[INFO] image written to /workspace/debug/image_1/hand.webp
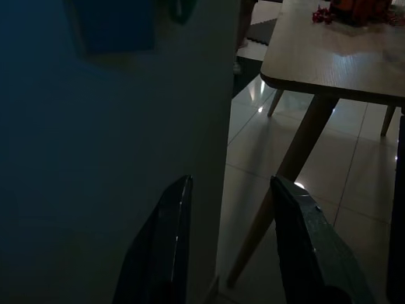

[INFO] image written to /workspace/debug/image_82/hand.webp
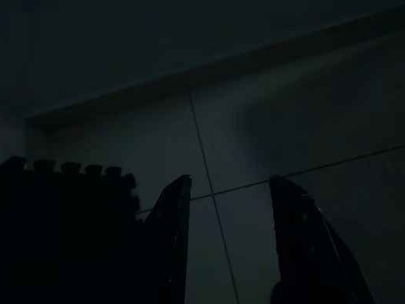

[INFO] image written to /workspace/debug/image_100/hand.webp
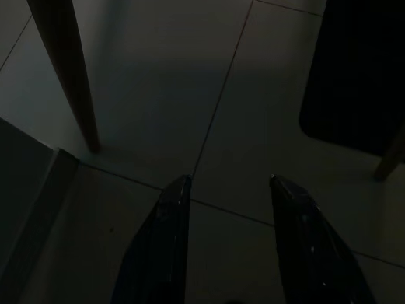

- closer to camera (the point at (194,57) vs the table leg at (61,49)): the table leg at (61,49)
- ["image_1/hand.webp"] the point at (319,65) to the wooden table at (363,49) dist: 150 millimeters
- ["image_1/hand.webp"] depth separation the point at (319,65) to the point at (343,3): 207 millimeters
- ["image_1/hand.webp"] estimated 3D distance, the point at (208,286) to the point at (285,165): 459 millimeters
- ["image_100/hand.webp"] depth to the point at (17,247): 620 millimeters
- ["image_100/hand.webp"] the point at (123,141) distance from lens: 777 millimeters
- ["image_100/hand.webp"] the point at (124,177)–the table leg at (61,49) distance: 396 millimeters
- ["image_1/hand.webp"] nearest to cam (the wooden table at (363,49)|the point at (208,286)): the wooden table at (363,49)
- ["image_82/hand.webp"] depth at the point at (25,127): 761 millimeters
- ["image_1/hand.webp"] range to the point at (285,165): 677 millimeters
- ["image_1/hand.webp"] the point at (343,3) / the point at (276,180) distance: 841 millimeters
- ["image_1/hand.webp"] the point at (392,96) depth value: 494 millimeters
